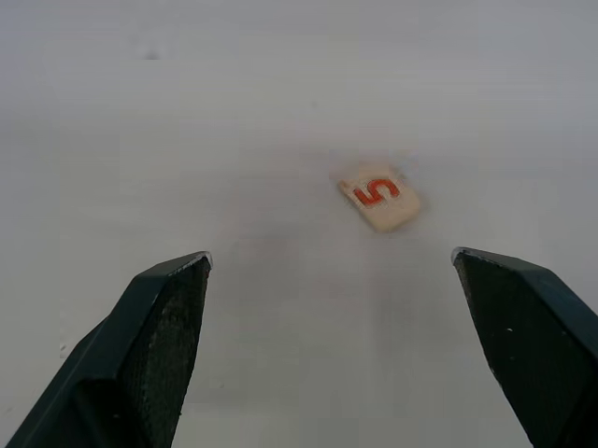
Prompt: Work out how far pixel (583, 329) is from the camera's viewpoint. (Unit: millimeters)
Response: about 60 millimeters

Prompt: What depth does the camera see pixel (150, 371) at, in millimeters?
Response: about 63 millimeters

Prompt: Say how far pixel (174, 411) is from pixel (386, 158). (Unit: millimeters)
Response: about 157 millimeters

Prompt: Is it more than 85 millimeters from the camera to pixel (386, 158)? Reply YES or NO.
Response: YES

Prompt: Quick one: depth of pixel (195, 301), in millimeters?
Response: about 89 millimeters

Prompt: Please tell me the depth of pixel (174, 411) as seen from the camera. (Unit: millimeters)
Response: about 73 millimeters

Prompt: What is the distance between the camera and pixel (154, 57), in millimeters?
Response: about 245 millimeters

